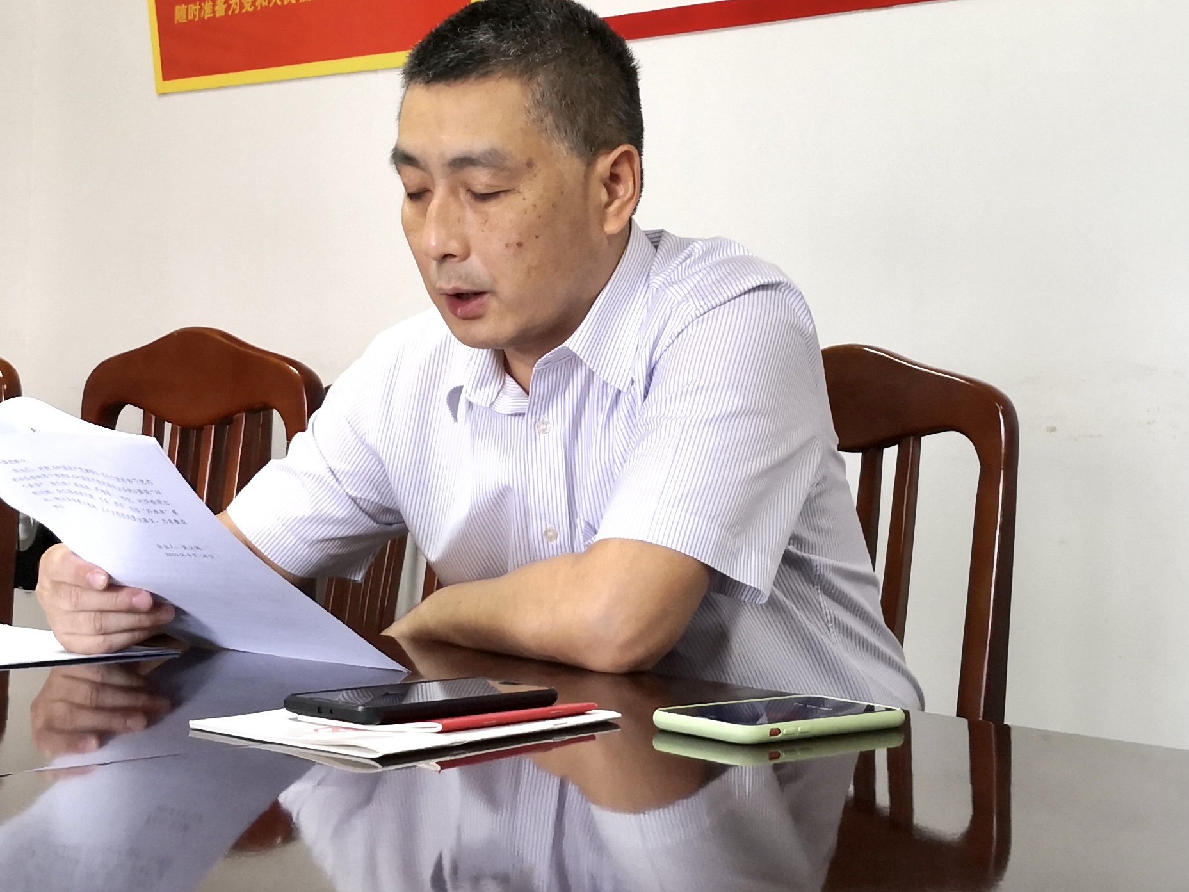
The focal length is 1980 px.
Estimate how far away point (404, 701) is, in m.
1.153
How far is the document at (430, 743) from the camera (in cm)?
114.9
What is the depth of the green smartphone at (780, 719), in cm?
118.9
